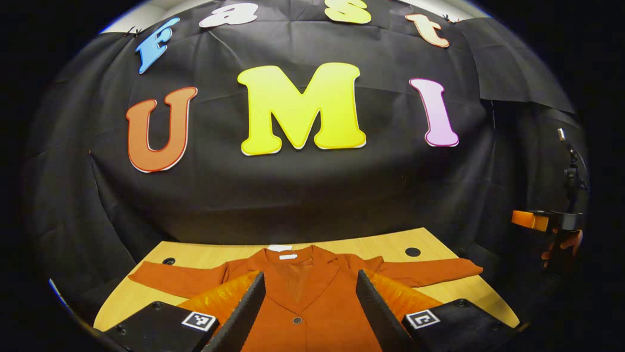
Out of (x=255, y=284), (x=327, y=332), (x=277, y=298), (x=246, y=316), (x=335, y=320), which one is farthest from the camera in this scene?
(x=277, y=298)

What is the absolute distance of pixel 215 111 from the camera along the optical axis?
46.8 cm

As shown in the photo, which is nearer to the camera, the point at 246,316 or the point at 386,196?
the point at 246,316

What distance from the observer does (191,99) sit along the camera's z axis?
45.1 cm

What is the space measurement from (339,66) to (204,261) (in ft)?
2.62

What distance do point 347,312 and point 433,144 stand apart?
0.59 metres

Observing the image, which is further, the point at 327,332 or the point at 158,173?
the point at 158,173

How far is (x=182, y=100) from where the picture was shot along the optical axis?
1.469 ft

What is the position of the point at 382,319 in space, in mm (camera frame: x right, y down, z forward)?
(38, 84, 68)

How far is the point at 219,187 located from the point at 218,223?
0.14m

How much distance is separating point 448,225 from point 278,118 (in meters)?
0.79

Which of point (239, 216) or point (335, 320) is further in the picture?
point (239, 216)

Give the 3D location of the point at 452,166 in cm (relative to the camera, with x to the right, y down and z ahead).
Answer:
(51.3, -5.6, 56.6)

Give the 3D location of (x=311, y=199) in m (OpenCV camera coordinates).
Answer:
(-0.003, 0.076, 0.544)

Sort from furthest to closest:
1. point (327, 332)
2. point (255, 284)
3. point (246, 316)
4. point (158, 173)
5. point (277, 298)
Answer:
point (158, 173) > point (277, 298) > point (327, 332) > point (255, 284) > point (246, 316)

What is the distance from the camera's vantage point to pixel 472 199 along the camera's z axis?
1.996ft

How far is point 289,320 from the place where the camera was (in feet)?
0.91

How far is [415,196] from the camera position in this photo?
0.58 meters

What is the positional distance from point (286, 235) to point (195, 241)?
0.36 meters

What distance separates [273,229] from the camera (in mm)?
576

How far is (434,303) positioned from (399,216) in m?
0.59

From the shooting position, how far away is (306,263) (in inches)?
19.40

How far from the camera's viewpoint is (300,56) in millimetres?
462
